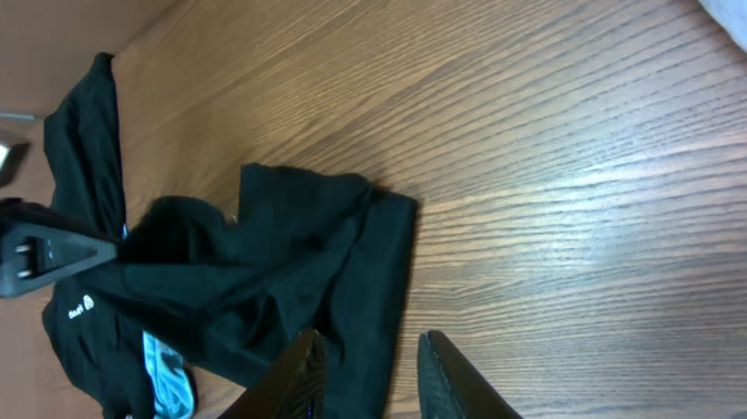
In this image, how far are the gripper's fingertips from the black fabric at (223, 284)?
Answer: 38.4 cm.
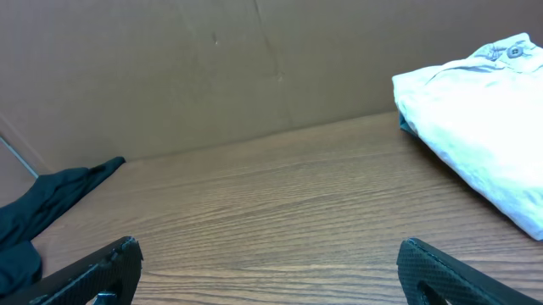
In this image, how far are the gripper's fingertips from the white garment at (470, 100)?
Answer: 36.7 cm.
